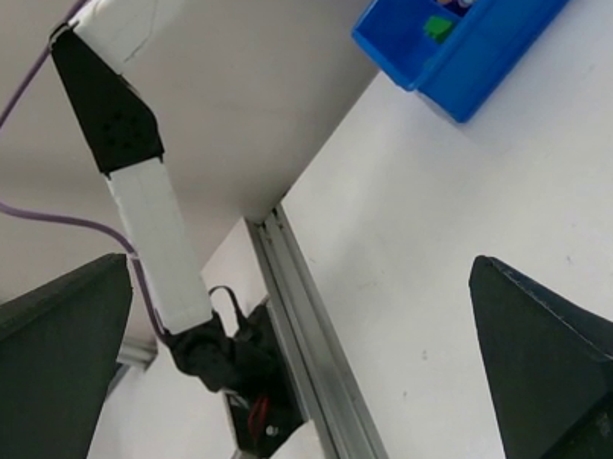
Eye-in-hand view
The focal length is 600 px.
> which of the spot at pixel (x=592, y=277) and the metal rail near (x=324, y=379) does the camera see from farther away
metal rail near (x=324, y=379)
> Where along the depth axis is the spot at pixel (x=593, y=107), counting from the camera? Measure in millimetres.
509
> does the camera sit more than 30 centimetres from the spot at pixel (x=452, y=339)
Yep.
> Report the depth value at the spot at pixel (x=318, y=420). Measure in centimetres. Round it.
64
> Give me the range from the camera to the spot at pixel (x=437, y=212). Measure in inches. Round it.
24
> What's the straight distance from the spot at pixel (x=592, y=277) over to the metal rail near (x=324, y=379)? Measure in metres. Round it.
0.32
